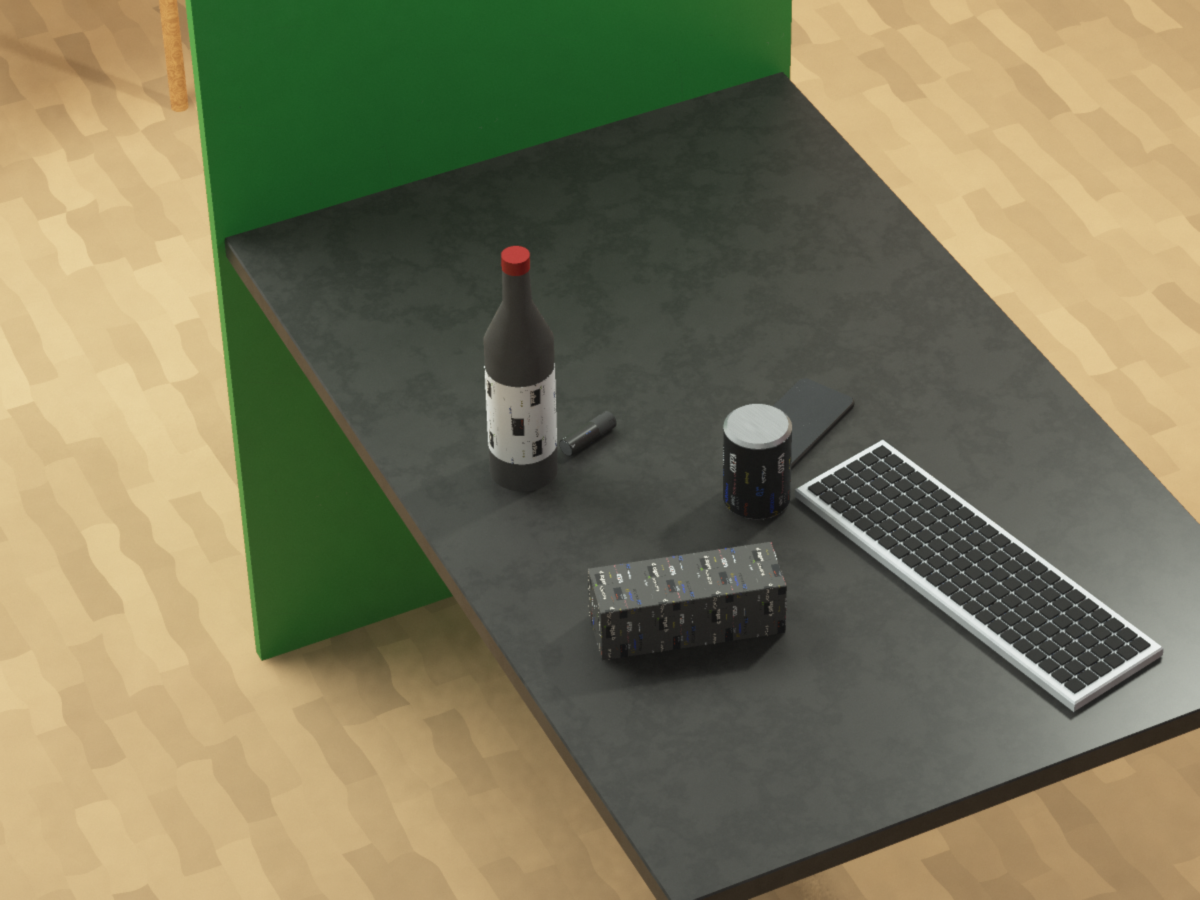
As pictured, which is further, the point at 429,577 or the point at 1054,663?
the point at 429,577

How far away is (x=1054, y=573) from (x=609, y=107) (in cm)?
97.4

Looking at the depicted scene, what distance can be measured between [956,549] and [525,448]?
0.48m

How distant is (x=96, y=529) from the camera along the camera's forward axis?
499.0 cm

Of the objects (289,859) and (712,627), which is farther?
(289,859)

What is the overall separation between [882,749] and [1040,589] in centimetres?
28.2

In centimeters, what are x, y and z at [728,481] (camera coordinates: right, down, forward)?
(14.0, 3.4, 391.3)

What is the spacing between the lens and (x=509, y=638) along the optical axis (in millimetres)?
3797

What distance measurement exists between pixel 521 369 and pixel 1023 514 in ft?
1.88

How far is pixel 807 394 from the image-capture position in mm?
4078

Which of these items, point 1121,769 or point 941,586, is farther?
point 1121,769

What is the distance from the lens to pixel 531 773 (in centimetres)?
462.3

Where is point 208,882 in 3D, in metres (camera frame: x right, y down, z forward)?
(-0.488, 0.539, 4.490)

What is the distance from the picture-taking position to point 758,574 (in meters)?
3.77

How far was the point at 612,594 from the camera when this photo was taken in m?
3.75

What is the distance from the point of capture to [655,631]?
375.7 cm

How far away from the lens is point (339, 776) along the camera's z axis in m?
4.62
